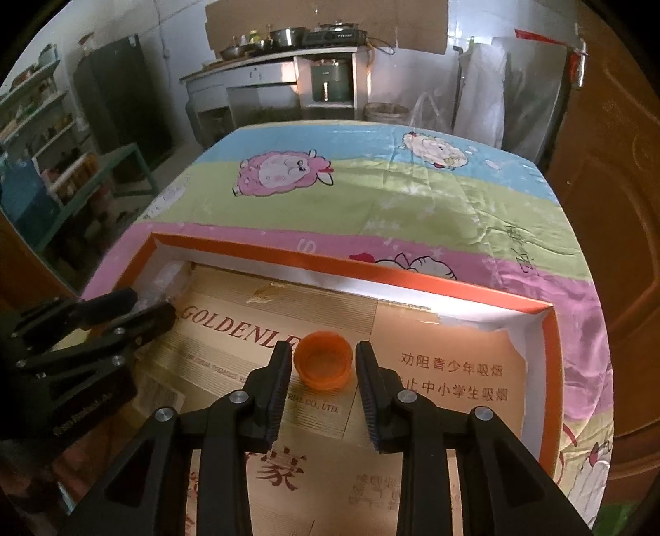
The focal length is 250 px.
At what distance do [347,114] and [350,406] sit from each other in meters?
1.56

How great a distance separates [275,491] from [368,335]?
102mm

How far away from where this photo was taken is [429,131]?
31.6 cm

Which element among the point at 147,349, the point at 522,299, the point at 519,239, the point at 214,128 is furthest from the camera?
the point at 214,128

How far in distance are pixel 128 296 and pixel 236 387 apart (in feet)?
0.34

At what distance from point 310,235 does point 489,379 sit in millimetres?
163

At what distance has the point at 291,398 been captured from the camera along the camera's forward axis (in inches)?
4.90

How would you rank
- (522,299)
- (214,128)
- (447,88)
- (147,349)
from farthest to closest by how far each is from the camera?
(214,128) > (447,88) > (147,349) > (522,299)

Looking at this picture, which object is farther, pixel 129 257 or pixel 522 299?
pixel 129 257

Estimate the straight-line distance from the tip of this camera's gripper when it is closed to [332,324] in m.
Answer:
0.02

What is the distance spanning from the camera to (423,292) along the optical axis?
0.14 m

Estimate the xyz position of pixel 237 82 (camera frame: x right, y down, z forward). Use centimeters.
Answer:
(-53.3, -121.9, 112.5)

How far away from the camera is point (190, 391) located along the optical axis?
127 mm

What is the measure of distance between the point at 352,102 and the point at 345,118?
11.2 centimetres

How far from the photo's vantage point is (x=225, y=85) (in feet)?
3.77

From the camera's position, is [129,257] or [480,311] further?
[129,257]

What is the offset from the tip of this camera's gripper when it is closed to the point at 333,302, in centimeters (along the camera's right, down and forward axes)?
(0.4, -2.4, 2.8)

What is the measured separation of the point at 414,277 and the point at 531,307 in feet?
0.26

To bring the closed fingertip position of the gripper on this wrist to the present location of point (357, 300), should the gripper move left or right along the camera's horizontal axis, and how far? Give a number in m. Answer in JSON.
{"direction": "right", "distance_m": 0.019}

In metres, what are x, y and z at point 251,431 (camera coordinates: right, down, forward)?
(-0.021, 0.043, 0.062)

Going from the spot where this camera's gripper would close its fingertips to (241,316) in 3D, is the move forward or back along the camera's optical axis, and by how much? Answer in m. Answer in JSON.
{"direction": "forward", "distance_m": 0.028}

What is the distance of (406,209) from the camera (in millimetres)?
208

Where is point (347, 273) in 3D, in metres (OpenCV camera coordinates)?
(0.013, -0.005, 0.144)

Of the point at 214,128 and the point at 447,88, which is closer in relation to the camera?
the point at 447,88

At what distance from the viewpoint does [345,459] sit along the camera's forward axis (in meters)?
0.10

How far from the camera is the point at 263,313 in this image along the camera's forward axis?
0.515 feet

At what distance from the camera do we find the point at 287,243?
197mm
